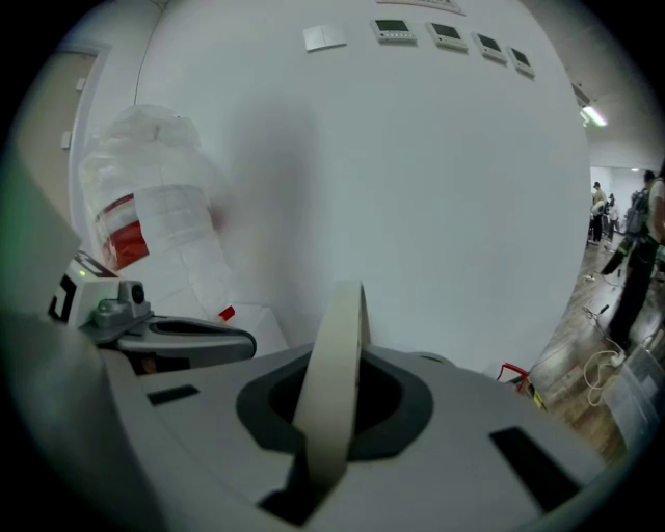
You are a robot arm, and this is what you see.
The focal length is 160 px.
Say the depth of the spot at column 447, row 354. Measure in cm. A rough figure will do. 42
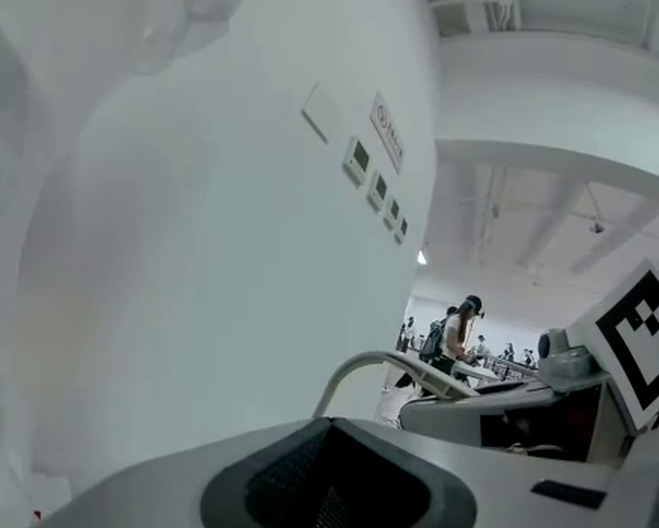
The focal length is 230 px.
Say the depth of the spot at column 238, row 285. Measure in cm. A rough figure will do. 32
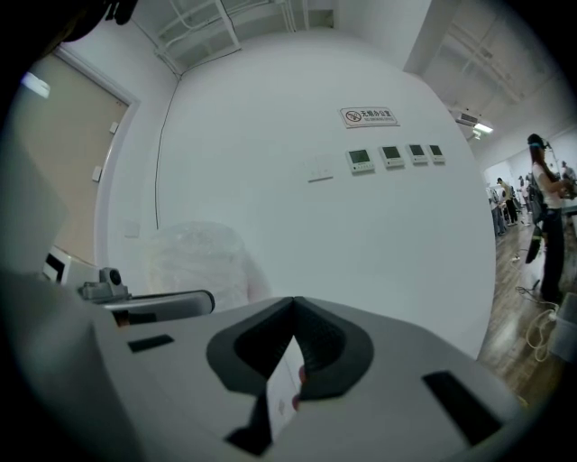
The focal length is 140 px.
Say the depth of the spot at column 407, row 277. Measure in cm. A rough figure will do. 38
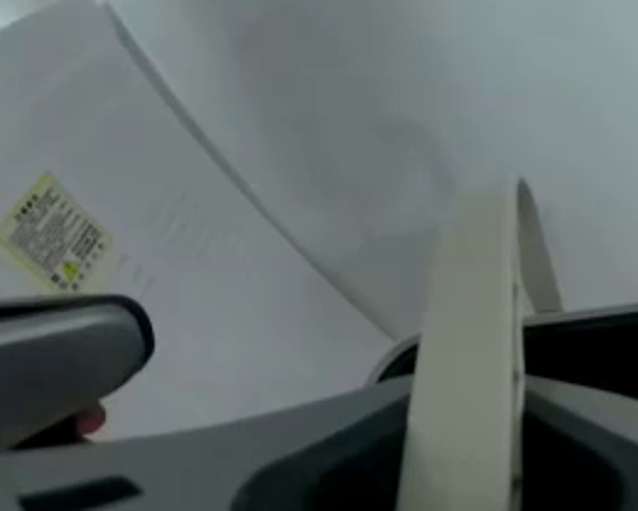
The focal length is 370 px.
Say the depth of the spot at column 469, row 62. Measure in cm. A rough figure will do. 24
